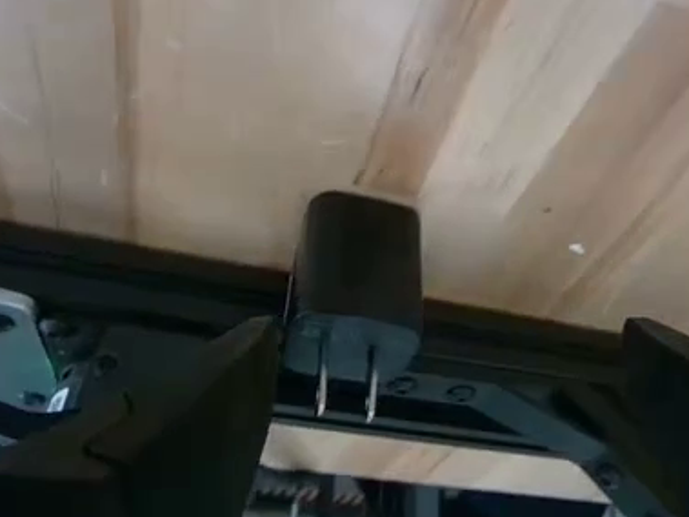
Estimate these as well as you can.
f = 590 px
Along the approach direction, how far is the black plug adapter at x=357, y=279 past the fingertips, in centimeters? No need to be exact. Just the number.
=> 4
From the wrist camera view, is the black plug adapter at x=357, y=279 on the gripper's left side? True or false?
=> True
